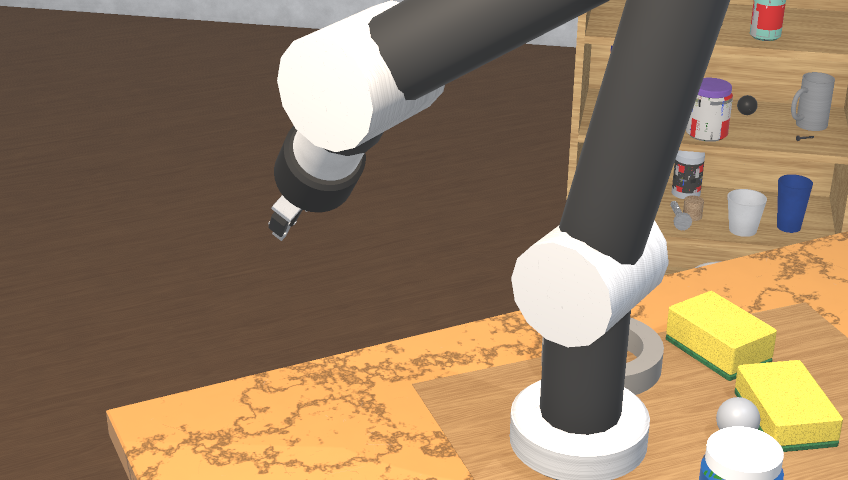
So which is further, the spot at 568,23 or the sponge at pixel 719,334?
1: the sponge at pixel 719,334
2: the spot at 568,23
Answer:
2
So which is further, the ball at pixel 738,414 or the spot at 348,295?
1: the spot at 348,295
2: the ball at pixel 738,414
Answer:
1
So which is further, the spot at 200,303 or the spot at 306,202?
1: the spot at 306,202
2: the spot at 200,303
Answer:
2
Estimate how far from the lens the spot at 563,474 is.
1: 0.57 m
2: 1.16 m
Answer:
2
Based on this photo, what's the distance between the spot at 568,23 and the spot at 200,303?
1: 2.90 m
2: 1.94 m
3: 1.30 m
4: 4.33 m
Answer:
2
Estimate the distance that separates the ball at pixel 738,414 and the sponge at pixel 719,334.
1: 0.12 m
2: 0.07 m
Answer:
1
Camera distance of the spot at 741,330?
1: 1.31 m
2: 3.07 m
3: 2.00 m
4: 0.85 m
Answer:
1
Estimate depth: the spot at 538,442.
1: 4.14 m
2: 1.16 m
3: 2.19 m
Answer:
2
